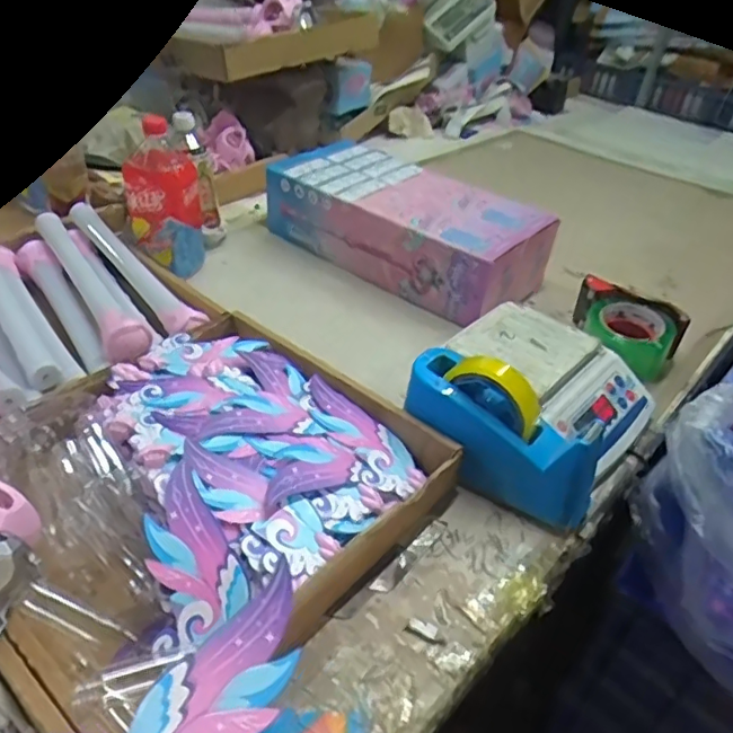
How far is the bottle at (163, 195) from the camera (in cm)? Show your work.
Edge pixels: (153, 114), (174, 274)
True span ≈ 22.2 cm
Span in pixels = √((174 − 153)² + (274 − 114)²) = 161 px
Focal length ≈ 630 px
Distance = focal length × true span ÷ span in pixels = 630 × 22.2 ÷ 161 = 86.9 cm
